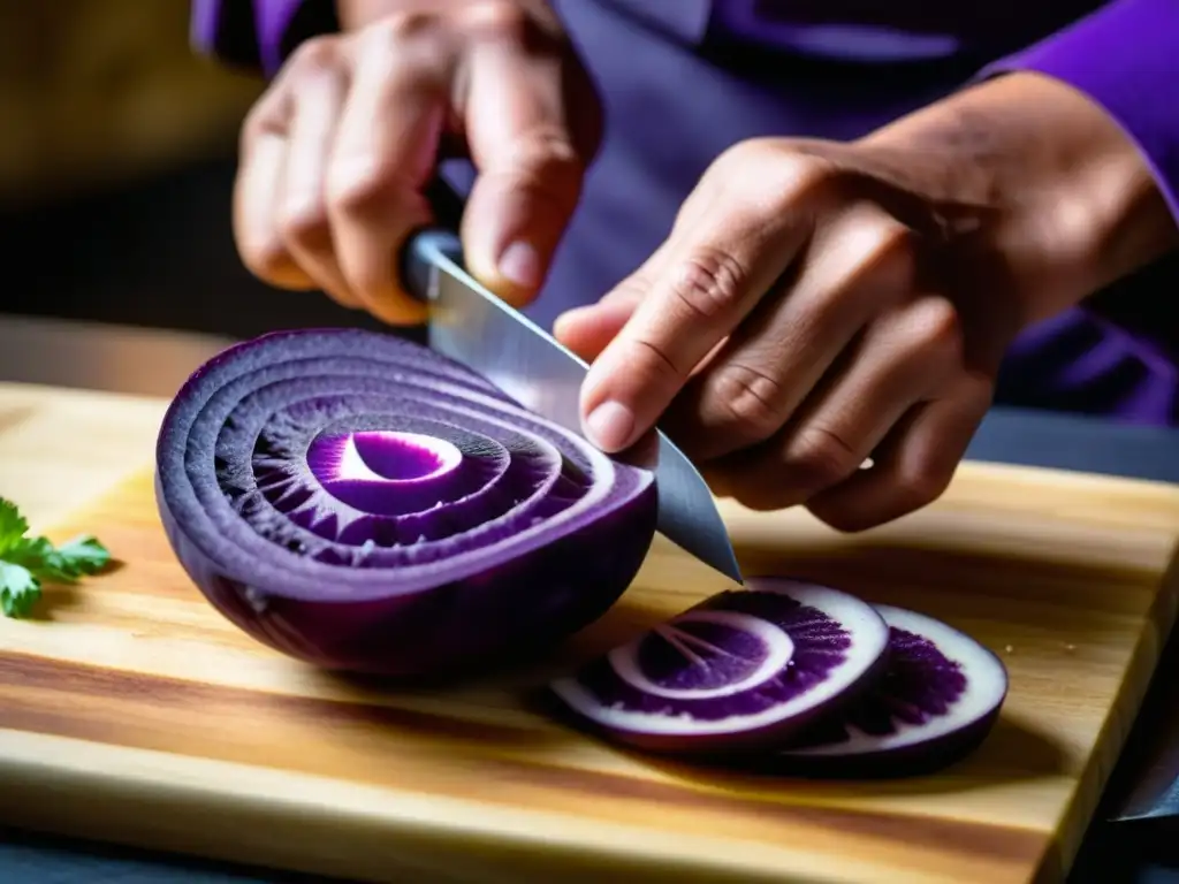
<question>Give an estimate of the overall length of the cut purple onion at column 389, row 507.
a) 20.0 cm
b) 2.6 cm
c) 5.2 cm
d) 10.2 cm</question>
<answer>d)</answer>
<question>what is distance of the cut purple onion at column 389, row 507 to the camera
a) 89.2 cm
b) 48.2 cm</question>
<answer>b)</answer>
